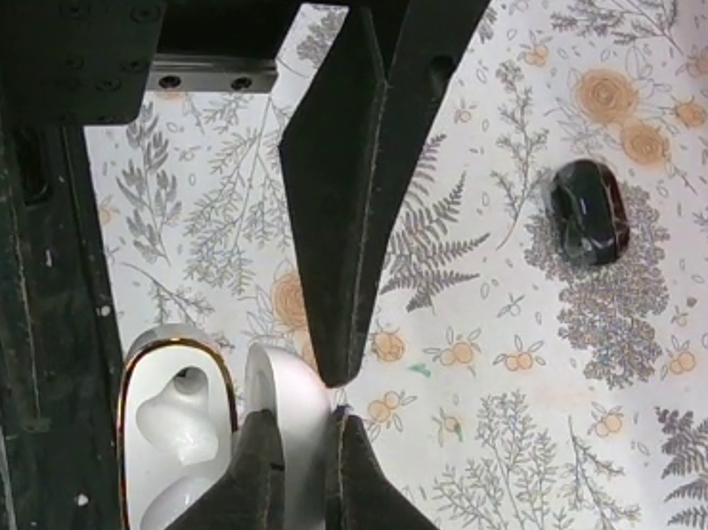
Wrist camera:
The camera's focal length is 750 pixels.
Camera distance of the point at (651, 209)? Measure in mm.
480 millimetres

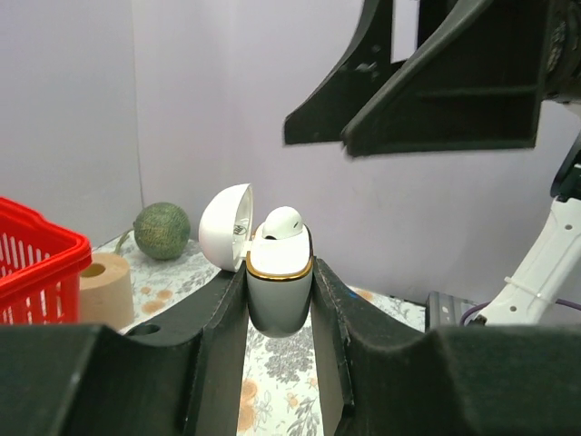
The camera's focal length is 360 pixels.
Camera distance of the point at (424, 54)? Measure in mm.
140 millimetres

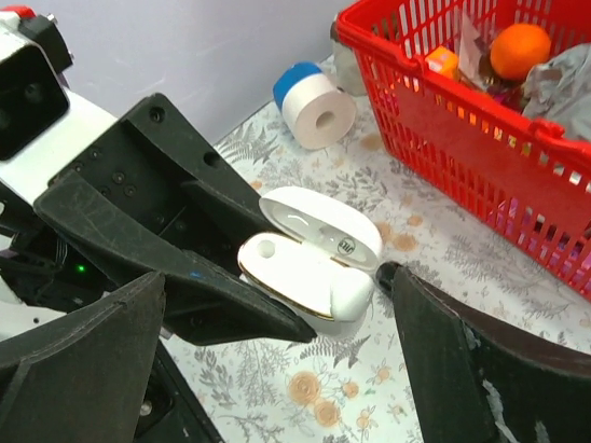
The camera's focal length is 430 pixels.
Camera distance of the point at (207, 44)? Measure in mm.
758 millimetres

